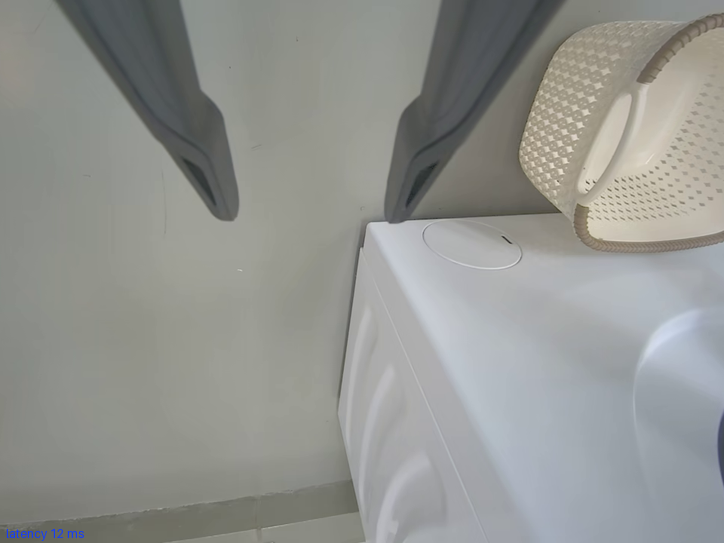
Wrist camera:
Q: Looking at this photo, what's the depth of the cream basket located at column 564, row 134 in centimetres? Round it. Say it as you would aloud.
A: thirty-eight centimetres
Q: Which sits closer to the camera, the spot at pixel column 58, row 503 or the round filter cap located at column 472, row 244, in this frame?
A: the round filter cap located at column 472, row 244
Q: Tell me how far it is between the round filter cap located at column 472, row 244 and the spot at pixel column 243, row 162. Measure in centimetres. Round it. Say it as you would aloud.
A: twenty-six centimetres
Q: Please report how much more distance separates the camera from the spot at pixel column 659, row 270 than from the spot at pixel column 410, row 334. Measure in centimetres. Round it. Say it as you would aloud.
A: eight centimetres
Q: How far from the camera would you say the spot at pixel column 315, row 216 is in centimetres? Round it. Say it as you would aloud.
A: forty-four centimetres
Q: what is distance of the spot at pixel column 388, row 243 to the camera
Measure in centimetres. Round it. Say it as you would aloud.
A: forty-one centimetres
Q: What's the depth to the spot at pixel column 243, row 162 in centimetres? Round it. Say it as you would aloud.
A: thirty-eight centimetres
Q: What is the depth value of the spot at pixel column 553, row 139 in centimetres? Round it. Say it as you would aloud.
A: forty centimetres
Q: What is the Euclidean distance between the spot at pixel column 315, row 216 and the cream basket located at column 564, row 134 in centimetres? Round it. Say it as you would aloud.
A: twenty-seven centimetres
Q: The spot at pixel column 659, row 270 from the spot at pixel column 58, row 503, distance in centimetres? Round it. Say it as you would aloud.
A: one hundred four centimetres
